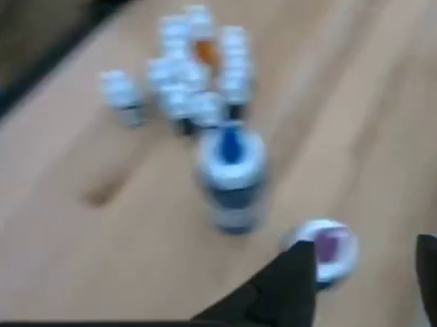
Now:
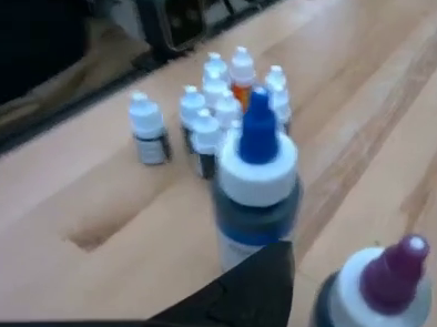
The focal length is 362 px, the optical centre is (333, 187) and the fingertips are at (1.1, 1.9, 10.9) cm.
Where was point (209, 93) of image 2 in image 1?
[174, 59]
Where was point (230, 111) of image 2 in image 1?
[197, 79]
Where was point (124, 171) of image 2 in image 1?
[109, 131]
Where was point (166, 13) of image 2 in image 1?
out of view
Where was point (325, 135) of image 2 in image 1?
[282, 82]
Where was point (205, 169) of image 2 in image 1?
[182, 127]
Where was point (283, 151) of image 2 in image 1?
[251, 152]
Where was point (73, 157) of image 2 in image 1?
[60, 124]
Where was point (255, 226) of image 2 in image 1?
[237, 196]
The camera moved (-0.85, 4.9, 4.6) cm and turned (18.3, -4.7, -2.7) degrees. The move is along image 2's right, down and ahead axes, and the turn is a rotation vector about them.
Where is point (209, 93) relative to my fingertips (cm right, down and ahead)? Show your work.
In image 1: (174, 59)
Lens distortion: small
With the camera's turn undone = (174, 59) rotated by (-18.3, 4.7, 2.7) degrees = (220, 176)
Parallax in y = 176 - 93 = 83 px
Pixels from centre = 176 - 187 = -11 px
Depth = (focal length · move down - pixels from centre · move ahead) / parallax = (362 · 4.9 - (-11) · 4.6) / 83 = (1773.8 - (-50.6)) / 83 = 1824.4 / 83 = 22.0 cm
Right of the camera = (x - centre x) · depth / focal length = (209 - 333) · 22.0 / 362 = -7.5 cm
Down from the camera = (y - centre y) · depth / focal length = (93 - 187) · 22.0 / 362 = -5.7 cm
From the fingertips = (right, down, depth) - fingertips = (-7.5, -5.7, 22.0) - (1.1, 1.9, 10.9) = (-8.6, -7.6, 11.1) cm
Between the fingers? no
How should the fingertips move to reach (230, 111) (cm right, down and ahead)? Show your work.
In image 1: (197, 79)
Lens distortion: small
With the camera's turn undone = (197, 79) rotated by (-18.3, 4.7, 2.7) degrees = (237, 194)
Parallax in y = 194 - 111 = 83 px
Pixels from centre = 194 - 187 = 7 px
Depth = (focal length · move down - pixels from centre · move ahead) / parallax = (362 · 4.9 - 7 · 4.6) / 83 = (1773.8 - 32.2) / 83 = 1741.6 / 83 = 21.0 cm
Right of the camera = (x - centre x) · depth / focal length = (230 - 333) · 21.0 / 362 = -6.0 cm
Down from the camera = (y - centre y) · depth / focal length = (111 - 187) · 21.0 / 362 = -4.4 cm
From the fingertips = (right, down, depth) - fingertips = (-6.0, -4.4, 21.0) - (1.1, 1.9, 10.9) = (-7.1, -6.3, 10.1) cm
Between the fingers? no
